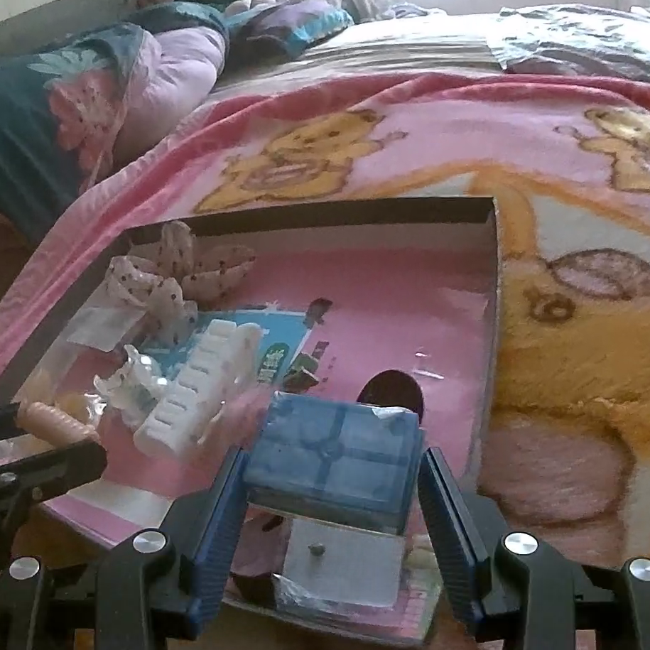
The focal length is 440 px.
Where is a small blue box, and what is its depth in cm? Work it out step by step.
Location: (324, 459)
Edges: (255, 444), (415, 475)
Apparent size = √((415 - 255)² + (475 - 444)²) = 163 px
Real size ≈ 4.1 cm
Distance from the camera = focal length · real size / apparent size = 440 · 4.1 / 163 = 11.1 cm
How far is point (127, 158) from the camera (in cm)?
59.1
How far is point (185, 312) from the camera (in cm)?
24.9
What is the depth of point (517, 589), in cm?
6.4
